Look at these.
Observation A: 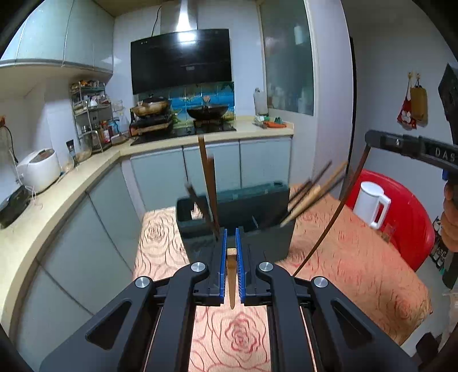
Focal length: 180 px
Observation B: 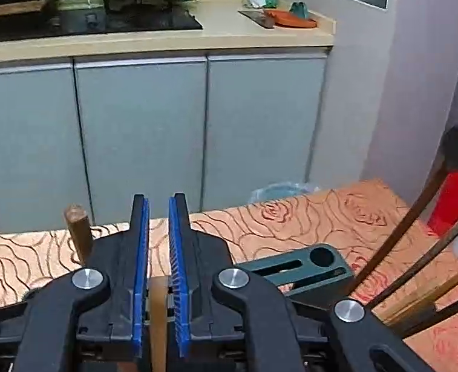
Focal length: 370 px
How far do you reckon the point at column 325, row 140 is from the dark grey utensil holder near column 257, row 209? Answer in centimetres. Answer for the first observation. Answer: roughly 83.9 centimeters
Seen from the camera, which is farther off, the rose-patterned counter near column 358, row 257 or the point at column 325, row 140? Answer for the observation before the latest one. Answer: the point at column 325, row 140
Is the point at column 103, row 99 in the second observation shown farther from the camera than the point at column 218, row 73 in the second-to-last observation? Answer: no
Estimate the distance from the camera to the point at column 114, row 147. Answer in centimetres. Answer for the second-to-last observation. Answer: roughly 112.1 centimeters
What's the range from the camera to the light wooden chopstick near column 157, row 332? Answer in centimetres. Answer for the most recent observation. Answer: roughly 11.7 centimeters
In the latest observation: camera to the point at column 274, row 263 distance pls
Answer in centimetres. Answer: roughly 24.6 centimeters
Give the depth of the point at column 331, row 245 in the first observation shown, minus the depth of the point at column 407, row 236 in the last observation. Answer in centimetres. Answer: -12.9 centimeters
